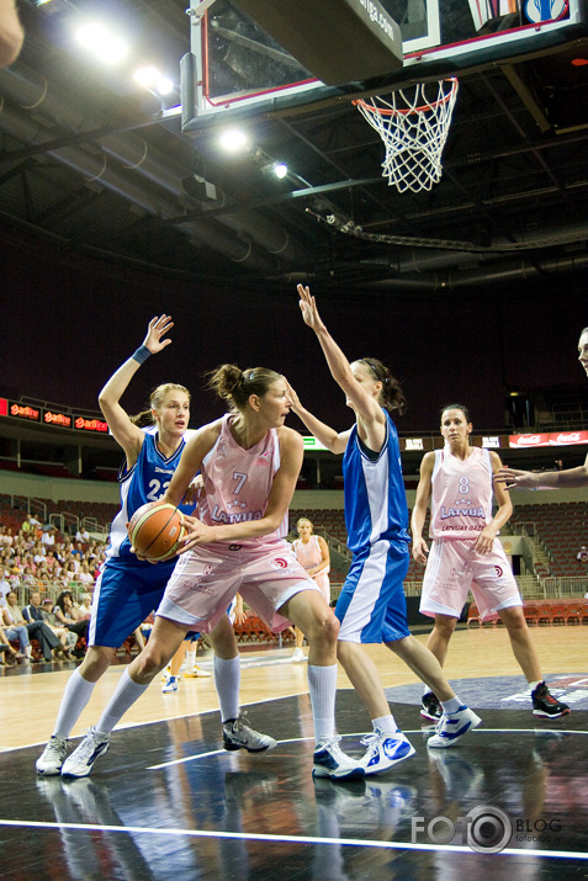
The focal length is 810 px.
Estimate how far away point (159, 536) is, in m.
3.770
